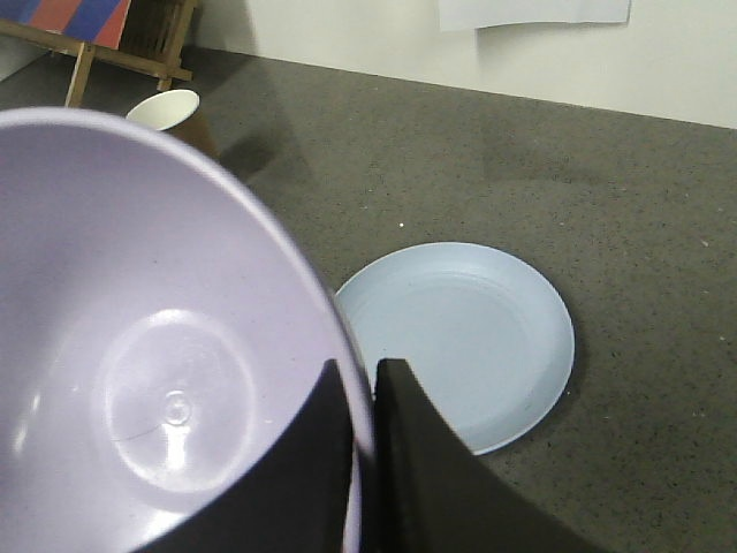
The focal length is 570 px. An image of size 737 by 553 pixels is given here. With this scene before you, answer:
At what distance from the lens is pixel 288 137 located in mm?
801

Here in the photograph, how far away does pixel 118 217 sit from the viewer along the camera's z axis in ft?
0.463

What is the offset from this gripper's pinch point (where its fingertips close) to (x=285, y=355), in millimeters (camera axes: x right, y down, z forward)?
(-21, -5, 24)

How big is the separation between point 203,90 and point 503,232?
60.8 centimetres

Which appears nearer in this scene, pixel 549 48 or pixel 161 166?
pixel 161 166

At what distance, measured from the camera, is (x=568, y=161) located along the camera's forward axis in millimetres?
647

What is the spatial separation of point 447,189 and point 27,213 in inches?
21.66

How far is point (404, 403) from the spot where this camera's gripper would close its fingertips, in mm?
26

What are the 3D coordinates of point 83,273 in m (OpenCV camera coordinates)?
(-0.076, 0.004, 0.152)

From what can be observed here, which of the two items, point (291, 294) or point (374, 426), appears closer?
point (374, 426)

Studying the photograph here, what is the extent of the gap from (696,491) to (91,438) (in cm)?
38.9

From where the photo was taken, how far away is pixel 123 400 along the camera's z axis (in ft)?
0.519

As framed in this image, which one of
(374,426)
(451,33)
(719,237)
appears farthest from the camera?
(451,33)

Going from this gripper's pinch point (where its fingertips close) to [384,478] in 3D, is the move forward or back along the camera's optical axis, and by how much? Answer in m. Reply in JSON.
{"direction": "back", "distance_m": 0.031}

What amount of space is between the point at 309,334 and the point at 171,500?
63 mm

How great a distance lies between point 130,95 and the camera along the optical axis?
99.4cm

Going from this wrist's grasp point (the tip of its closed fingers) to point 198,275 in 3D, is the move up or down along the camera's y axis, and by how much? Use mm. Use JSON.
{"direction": "up", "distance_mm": 25}

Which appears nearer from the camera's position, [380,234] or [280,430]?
[280,430]

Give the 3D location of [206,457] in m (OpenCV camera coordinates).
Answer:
(-0.044, 0.054, 0.154)

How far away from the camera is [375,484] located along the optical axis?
0.308 ft

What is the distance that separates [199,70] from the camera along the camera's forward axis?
1.010 meters

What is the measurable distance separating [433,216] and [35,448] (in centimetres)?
51.1

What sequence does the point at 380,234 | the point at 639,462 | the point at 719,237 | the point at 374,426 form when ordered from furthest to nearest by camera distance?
the point at 380,234 → the point at 719,237 → the point at 639,462 → the point at 374,426

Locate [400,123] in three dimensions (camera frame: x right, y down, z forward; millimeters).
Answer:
(41, -182, 771)

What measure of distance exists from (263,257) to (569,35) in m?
0.644

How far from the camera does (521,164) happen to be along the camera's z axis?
66.0 centimetres

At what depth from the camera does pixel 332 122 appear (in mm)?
804
